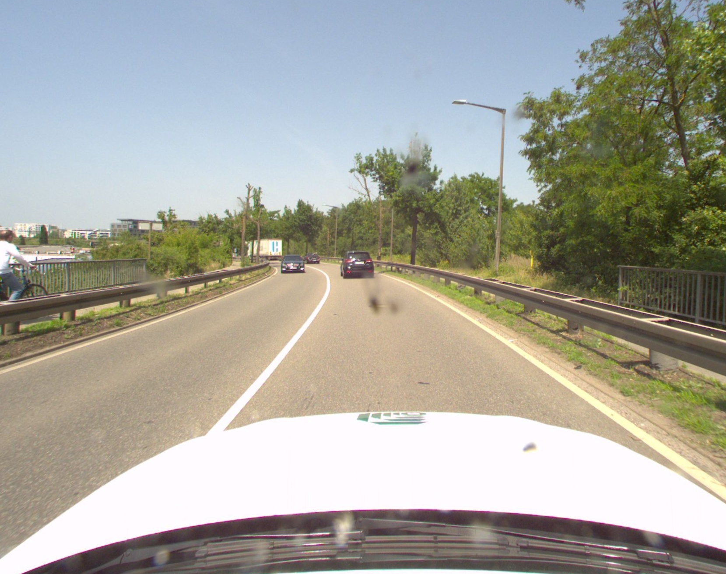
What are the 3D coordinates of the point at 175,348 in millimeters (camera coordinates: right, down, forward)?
(-3062, 980, 7266)

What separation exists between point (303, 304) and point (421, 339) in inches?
236

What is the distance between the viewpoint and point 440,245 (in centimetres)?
3769

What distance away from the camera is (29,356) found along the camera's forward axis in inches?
263

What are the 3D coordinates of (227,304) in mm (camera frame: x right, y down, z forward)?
(-4077, 474, 13269)

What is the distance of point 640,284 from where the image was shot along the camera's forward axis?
924cm

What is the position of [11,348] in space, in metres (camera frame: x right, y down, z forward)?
(-5.17, 0.87, 6.67)

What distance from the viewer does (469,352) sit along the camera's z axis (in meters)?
6.41

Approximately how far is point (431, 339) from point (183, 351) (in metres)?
4.03

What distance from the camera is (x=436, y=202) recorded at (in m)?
25.3

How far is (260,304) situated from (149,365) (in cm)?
653

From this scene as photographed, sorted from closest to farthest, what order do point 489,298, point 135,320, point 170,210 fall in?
point 135,320 < point 489,298 < point 170,210

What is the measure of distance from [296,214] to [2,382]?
2742 inches

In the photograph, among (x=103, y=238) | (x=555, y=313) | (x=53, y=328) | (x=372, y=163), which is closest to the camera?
(x=555, y=313)

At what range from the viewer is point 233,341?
7.65 meters

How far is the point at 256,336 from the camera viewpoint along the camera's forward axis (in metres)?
8.09

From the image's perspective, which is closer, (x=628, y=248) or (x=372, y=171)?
(x=628, y=248)

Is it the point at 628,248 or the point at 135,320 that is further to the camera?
the point at 628,248

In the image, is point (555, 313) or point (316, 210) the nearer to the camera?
point (555, 313)

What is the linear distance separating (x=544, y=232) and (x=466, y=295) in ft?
17.0

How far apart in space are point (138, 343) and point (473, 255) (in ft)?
88.6

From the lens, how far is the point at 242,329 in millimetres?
8806

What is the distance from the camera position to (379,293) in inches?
605
